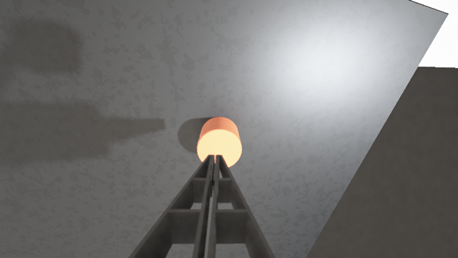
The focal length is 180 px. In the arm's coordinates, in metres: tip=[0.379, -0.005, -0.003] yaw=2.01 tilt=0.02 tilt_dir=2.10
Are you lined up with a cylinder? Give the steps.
Cylinder: pixel (220, 140)
Where the gripper would land: (216, 133)
Error right in the picture ≈ 0.004 m
Error up in the picture ≈ -0.008 m
Picture right, in the arm's axes = (cos(yaw), sin(yaw)) = (cos(2.01), sin(2.01)) = (-0.425, 0.905)
Picture up, in the arm's axes = (-sin(yaw), cos(yaw)) = (-0.905, -0.425)
Move = error right × picture right + error up × picture up = 0.004 × (-0.425, 0.905) + (-0.008) × (-0.905, -0.425) = (0.006, 0.007) m
Target = tip + move = (0.379, -0.005) + (0.006, 0.007) = (0.385, 0.002) m
Length of the move = √(0.006² + 0.007²) = 0.009 m
Lined up (within 0.02 m)? 0.009 < 0.02, so yes
